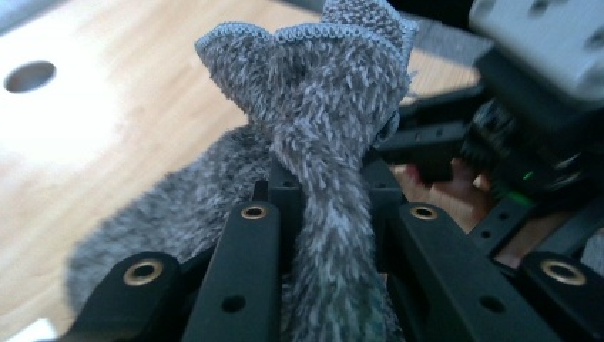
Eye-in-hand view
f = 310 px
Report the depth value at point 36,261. About 0.222 m from the camera.
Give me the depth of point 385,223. 0.084 m from the camera.
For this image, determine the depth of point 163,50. Close to 0.346 m.
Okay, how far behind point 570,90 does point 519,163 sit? Point 519,163 sits 0.036 m further back.
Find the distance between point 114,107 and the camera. Depth: 0.301 m.
